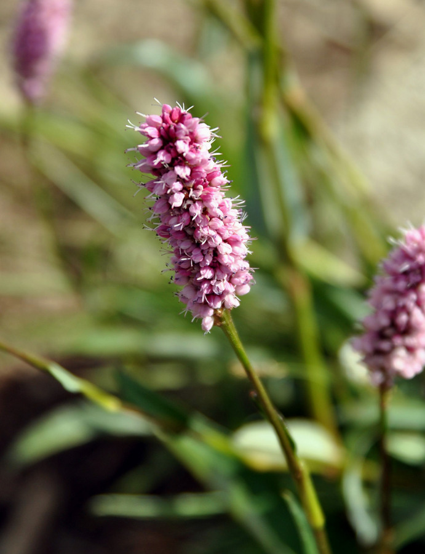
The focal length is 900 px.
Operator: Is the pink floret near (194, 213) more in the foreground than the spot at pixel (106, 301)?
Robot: Yes.
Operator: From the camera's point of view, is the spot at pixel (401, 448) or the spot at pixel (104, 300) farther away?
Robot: spot at pixel (104, 300)
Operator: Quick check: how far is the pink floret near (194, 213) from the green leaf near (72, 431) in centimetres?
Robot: 13.4
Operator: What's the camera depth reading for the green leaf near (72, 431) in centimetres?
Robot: 28.0
